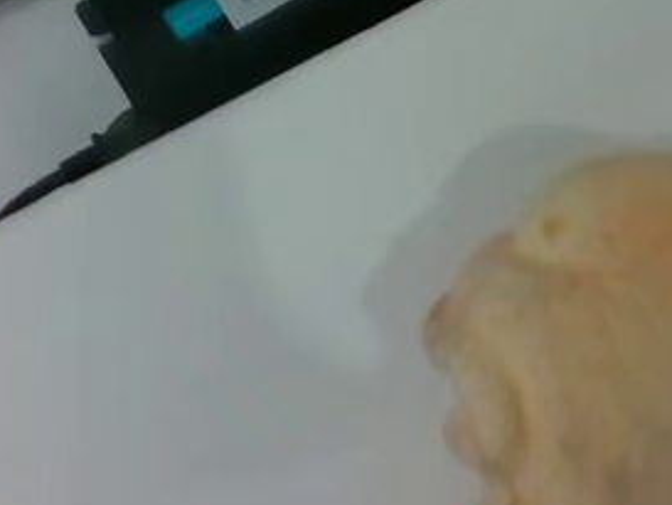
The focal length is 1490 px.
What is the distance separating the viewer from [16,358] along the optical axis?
23.6 cm

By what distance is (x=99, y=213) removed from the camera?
23.7 centimetres

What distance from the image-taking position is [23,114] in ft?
2.461

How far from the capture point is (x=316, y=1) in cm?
66.8

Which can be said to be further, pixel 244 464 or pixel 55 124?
pixel 55 124

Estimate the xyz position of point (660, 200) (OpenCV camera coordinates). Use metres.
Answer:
(0.045, -0.007, 0.202)

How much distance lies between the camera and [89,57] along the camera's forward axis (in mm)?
740

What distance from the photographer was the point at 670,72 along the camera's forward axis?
23.2cm

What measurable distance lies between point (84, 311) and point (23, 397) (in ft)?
0.051

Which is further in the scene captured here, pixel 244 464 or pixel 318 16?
pixel 318 16

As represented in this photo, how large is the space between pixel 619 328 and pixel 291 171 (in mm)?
64

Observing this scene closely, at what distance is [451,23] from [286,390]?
0.207ft

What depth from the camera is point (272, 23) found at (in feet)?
2.198

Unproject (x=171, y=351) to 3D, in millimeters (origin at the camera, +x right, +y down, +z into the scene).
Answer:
(-25, 15, 234)

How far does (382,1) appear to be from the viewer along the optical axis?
0.666 m

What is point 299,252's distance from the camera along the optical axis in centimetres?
23.4

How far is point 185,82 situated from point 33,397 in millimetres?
453

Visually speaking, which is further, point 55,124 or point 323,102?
point 55,124

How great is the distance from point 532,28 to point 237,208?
55 mm

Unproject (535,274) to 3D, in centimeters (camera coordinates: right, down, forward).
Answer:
(2.7, 0.3, 20.0)
